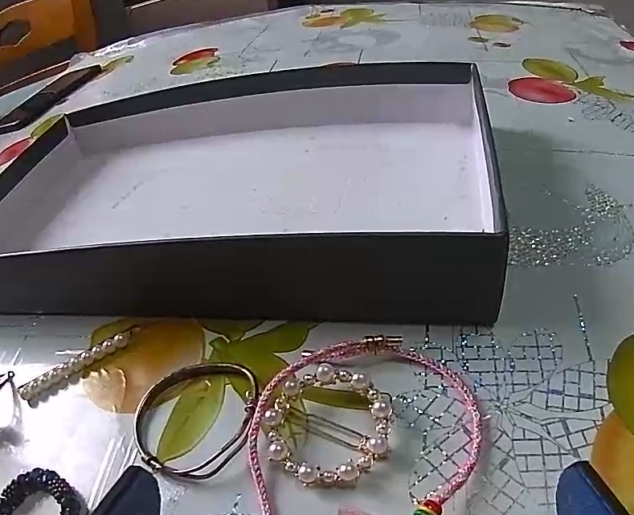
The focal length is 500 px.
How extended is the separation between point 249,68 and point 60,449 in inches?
15.11

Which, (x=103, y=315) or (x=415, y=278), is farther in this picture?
(x=103, y=315)

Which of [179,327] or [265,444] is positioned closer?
[265,444]

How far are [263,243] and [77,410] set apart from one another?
100 millimetres

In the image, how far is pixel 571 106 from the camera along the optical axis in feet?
0.998

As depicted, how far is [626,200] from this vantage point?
0.215 metres

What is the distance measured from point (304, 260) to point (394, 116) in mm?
167

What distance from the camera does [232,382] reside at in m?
0.171

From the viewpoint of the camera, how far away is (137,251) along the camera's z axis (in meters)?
0.175

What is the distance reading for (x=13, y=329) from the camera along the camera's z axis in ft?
0.720

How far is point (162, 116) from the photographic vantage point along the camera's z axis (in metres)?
0.327

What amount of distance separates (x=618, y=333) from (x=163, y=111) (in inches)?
11.97

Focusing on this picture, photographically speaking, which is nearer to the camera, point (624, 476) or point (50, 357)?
point (624, 476)

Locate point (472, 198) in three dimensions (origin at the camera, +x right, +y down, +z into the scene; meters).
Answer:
(0.074, -0.029, 0.228)

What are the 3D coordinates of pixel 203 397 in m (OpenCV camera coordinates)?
(-0.041, 0.049, 0.168)

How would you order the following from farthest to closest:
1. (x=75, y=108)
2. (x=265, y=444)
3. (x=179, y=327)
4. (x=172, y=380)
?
(x=75, y=108) > (x=179, y=327) > (x=172, y=380) > (x=265, y=444)

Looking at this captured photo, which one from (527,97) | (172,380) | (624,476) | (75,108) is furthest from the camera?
(75,108)

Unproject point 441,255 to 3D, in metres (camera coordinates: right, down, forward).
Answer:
(0.039, -0.001, 0.152)

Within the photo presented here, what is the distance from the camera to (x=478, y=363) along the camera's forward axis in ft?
0.521

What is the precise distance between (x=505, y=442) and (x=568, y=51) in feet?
1.366

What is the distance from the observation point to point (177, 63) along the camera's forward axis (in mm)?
524

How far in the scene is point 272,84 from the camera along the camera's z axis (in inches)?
11.84

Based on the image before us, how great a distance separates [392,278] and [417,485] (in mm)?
67
